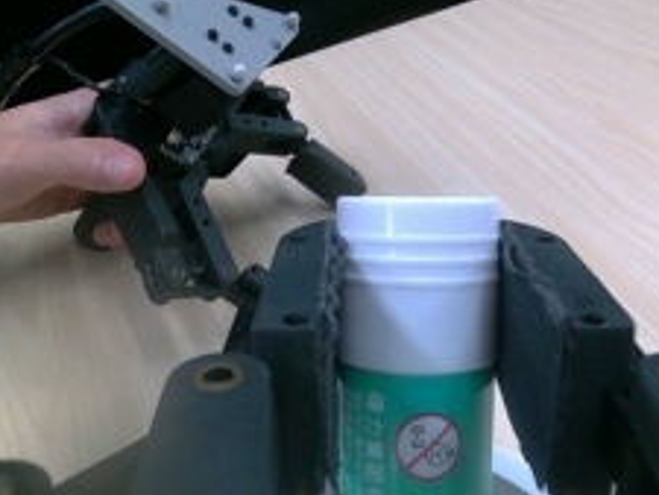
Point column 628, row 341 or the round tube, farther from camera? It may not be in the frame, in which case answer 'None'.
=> The round tube
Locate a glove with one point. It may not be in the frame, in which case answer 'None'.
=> None
